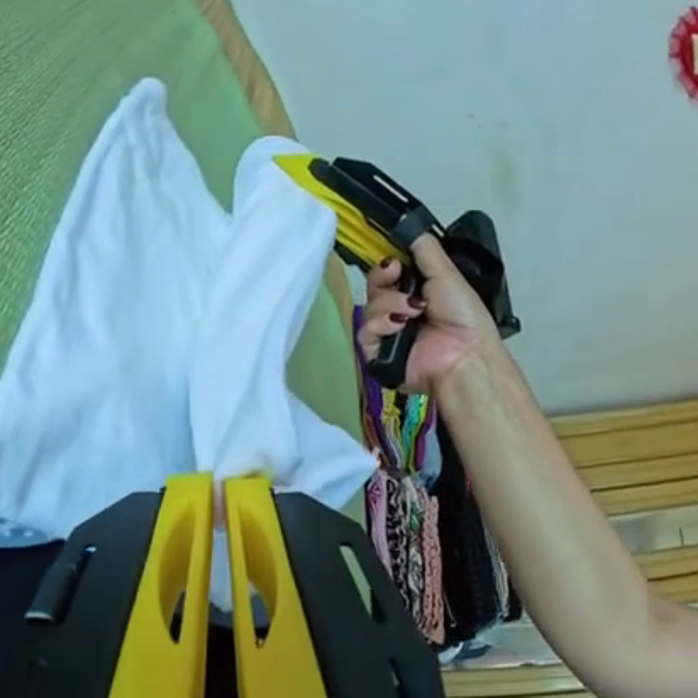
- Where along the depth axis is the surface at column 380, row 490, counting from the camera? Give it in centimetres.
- 120.3 centimetres
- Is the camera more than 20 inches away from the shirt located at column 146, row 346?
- No
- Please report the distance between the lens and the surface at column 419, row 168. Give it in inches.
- 53.4 inches
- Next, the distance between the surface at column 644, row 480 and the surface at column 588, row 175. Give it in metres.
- 1.362 metres
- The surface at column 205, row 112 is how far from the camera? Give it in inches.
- 24.9 inches
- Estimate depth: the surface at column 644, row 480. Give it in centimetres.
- 196.9 centimetres
